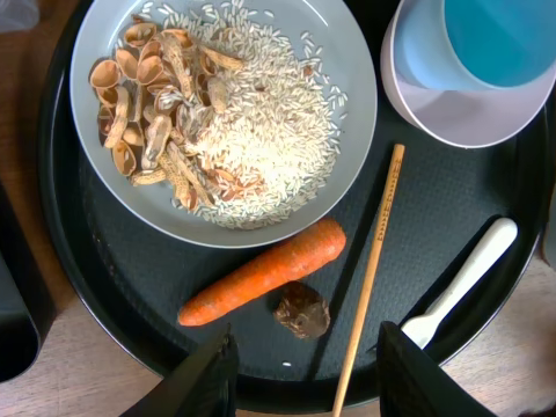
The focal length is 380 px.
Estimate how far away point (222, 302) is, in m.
0.257
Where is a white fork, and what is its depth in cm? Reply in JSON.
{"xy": [460, 290], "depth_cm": 31.0}
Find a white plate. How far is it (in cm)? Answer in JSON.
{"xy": [338, 58], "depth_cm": 25.7}
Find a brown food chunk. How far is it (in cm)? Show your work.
Pixel: (301, 312)
Opposite edges: (281, 293), (326, 329)
Apparent size = sqrt((326 - 281)^2 + (329 - 293)^2) = 58 px
Physical size: about 4.3 cm
Depth = focal length * physical size / apparent size = 380 * 4.3 / 58 = 28.2 cm
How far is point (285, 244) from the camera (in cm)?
26.0
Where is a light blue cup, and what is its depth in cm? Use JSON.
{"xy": [495, 42], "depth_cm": 20.3}
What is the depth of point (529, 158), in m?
0.304
